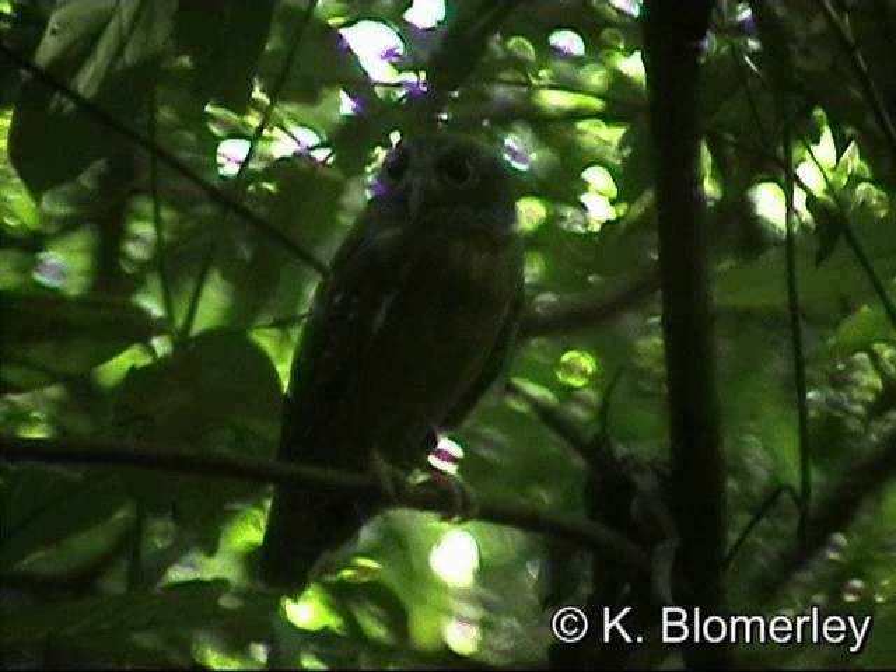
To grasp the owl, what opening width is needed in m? 0.10
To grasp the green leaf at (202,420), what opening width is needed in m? 0.09
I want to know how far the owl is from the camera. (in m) 1.52
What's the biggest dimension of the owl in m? 0.25
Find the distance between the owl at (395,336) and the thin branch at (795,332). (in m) 0.26
